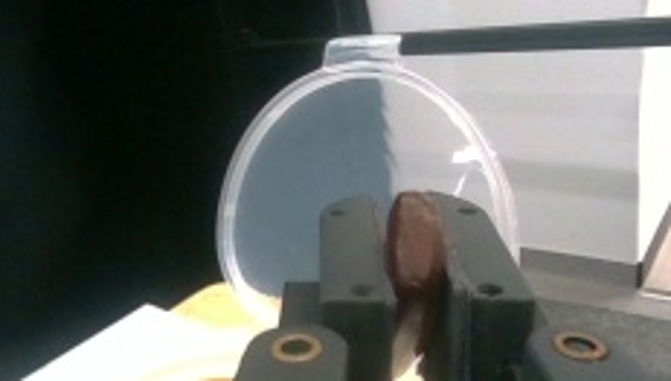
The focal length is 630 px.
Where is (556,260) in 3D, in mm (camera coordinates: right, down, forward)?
(684, 217, 1943)

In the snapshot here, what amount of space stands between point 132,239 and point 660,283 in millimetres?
1481

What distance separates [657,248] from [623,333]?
18.07 inches

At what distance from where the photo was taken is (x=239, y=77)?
1.548m

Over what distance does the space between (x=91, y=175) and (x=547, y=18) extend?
1225 millimetres

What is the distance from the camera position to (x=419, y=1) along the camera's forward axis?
183.7 cm

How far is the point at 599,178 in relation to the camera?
1.792 meters

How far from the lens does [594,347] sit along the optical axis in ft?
0.233

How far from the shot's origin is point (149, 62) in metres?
1.407

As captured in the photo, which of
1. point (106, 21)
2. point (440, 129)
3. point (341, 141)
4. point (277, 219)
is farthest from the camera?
point (106, 21)

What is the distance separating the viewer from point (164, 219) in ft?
4.839

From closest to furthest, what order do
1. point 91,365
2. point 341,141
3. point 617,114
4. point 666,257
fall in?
point 341,141 < point 91,365 < point 617,114 < point 666,257

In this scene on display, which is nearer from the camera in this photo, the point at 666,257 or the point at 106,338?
the point at 106,338

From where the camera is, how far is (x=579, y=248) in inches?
75.16

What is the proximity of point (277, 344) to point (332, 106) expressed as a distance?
0.234 metres

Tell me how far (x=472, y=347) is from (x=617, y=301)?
1918 mm

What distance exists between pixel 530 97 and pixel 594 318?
2.114 ft

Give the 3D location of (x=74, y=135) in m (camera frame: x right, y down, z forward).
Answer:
(-0.528, -0.111, 1.283)

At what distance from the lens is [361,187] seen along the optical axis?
0.288 m

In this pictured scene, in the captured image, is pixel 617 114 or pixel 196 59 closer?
pixel 196 59

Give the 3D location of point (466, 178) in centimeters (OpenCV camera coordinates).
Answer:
(5.2, -0.4, 25.0)

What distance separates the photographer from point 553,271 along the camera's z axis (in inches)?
76.72

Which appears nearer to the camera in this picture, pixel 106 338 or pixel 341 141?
pixel 341 141
